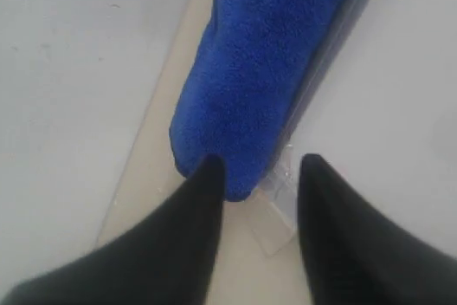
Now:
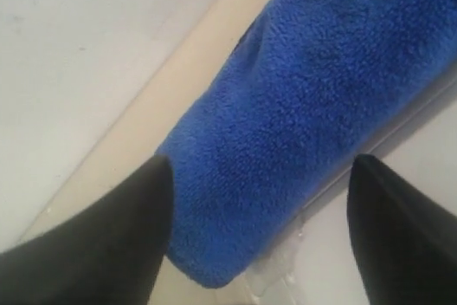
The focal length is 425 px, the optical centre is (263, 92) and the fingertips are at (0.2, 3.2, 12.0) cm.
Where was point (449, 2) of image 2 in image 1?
out of view
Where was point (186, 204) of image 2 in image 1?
[198, 141]
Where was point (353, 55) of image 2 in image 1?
out of view
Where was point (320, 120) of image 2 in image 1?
[264, 48]
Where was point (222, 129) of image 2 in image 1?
[206, 80]
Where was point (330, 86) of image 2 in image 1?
[263, 22]
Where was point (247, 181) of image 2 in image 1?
[231, 110]
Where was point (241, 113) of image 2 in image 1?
[214, 63]
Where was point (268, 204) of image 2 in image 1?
[252, 123]
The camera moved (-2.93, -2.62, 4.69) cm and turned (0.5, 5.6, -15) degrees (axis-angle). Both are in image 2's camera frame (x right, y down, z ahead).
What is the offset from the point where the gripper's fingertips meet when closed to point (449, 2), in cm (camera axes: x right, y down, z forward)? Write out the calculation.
Match in image 1: out of view, so can't triangulate
Depth by eye ≈ 10.9 cm
Right of the camera = (x - centre x) * depth / focal length = (449 - 263) * 10.9 / 425 = 4.8 cm
Down from the camera = (y - centre y) * depth / focal length = (2 - 92) * 10.9 / 425 = -2.3 cm
Offset = (right, down, depth) - fingertips = (4.8, -2.3, 10.9) - (0.2, 3.2, 12.0) = (4.6, -5.5, -1.1) cm
Between the fingers? no
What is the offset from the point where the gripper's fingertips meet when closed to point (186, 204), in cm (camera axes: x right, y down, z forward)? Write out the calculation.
Match in image 1: (198, 141)
Lens distortion: small
Corrected for the turn = (198, 141) rotated by (-0.5, -5.6, 15) degrees = (144, 121)
Parallax in y = 121 - 204 = -83 px
Pixels from centre = 121 - 92 = 29 px
Depth = (focal length * move down - pixels from centre * move ahead) / parallax = (425 * (-2.62) - 29 * 4.69) / (-83) = (-1113.5 - 136.01) / (-83) = -1249.51 / (-83) = 15.1 cm
Right of the camera = (x - centre x) * depth / focal length = (186 - 263) * 15.1 / 425 = -2.7 cm
Down from the camera = (y - centre y) * depth / focal length = (204 - 92) * 15.1 / 425 = 4.0 cm
Offset = (right, down, depth) - fingertips = (-2.7, 4.0, 15.1) - (0.2, 3.2, 12.0) = (-2.9, 0.8, 3.1) cm
Between the fingers? no
